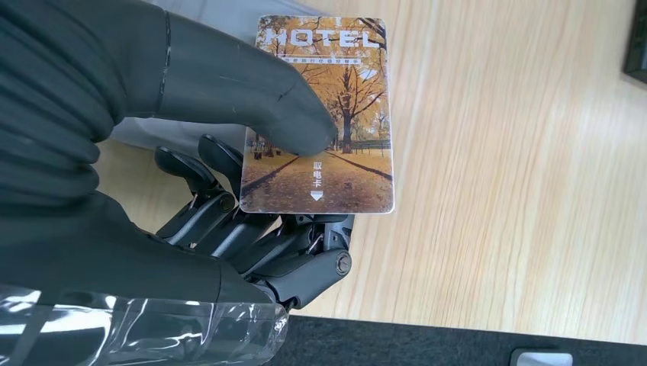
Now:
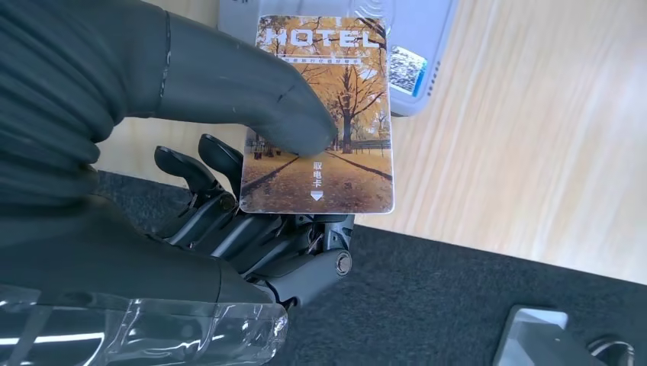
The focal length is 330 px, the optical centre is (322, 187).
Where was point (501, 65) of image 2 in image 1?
[441, 118]
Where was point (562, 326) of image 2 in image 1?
out of view
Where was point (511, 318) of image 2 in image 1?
[514, 362]
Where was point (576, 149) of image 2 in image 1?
[537, 201]
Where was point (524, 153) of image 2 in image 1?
[480, 211]
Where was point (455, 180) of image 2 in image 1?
[404, 249]
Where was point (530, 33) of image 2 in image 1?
[467, 83]
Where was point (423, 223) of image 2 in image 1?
[372, 303]
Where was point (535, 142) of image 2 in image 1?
[491, 198]
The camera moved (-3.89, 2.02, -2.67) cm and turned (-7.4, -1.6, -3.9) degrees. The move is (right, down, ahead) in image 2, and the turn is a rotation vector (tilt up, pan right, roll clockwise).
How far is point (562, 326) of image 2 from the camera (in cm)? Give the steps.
Match in image 1: out of view, so can't triangulate
Estimated depth: about 108.0 cm
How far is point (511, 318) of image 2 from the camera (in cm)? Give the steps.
Match in image 1: (514, 362)
Lens distortion: small
With the camera's turn undone = (514, 362) rotated by (7.4, 1.6, 3.9) degrees = (504, 325)
Disparity in x = 504 - 511 = -7 px, too small to triangulate
Estimated depth: about 104.6 cm
